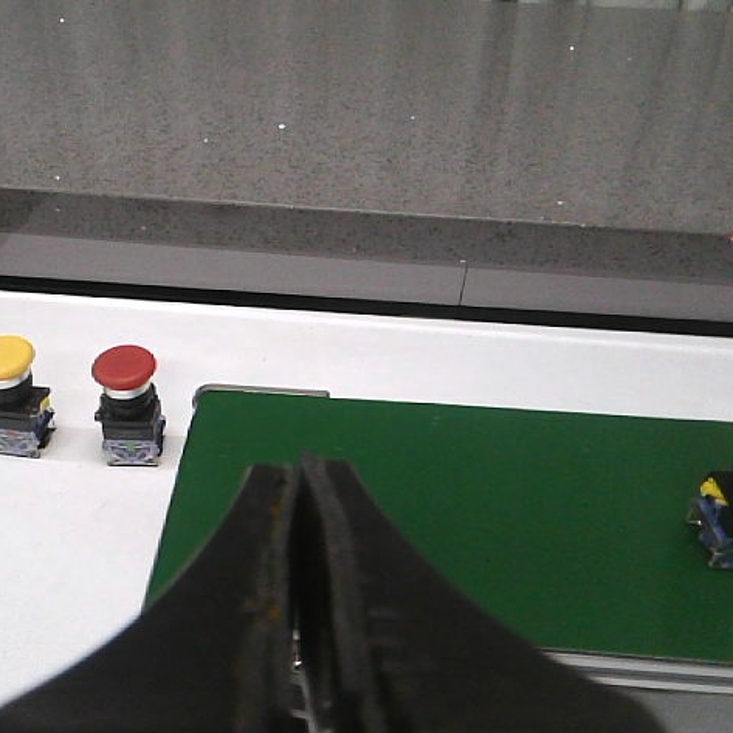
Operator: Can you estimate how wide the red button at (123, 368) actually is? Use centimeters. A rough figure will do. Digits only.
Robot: 4
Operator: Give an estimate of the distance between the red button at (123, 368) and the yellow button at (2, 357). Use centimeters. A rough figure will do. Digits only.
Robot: 7
